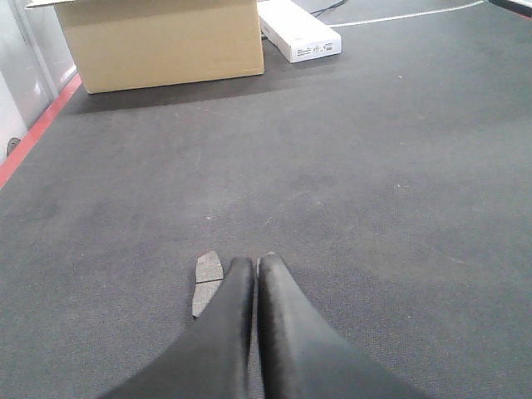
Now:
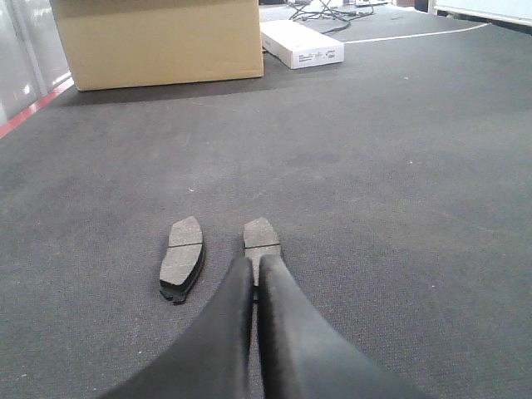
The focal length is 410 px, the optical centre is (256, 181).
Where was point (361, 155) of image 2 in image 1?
[355, 177]
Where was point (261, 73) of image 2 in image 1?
[262, 71]
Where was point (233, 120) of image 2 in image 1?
[239, 131]
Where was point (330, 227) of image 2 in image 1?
[328, 258]
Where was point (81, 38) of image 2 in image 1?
[88, 45]
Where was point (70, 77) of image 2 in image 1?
[76, 73]
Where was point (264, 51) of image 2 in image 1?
[263, 37]
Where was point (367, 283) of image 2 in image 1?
[358, 314]
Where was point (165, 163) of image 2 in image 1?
[182, 185]
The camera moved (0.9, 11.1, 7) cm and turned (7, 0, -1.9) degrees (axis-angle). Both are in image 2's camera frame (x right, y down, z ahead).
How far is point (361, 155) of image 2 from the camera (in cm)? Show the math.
Match in image 1: (355, 177)
Lens distortion: small
Without the rotation = (355, 177) rotated by (-7, 0, 1.9) degrees = (355, 231)
Disparity in y = 231 - 155 = 76 px
Pixels from centre = 231 - 181 = 50 px
Depth = (focal length * move down - pixels from centre * move ahead) / disparity = (410 * 11.1 - 50 * 7) / 76 = (4551 - 350) / 76 = 4201 / 76 = 55.3 cm
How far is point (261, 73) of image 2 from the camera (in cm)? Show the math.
Match in image 1: (262, 71)
Lens distortion: small
Without the rotation = (262, 71) rotated by (-7, 0, 1.9) degrees = (265, 123)
Disparity in y = 123 - 73 = 50 px
Pixels from centre = 123 - 181 = -58 px
Depth = (focal length * move down - pixels from centre * move ahead) / disparity = (410 * 11.1 - (-58) * 7) / 50 = (4551 - (-406)) / 50 = 4957 / 50 = 99.1 cm
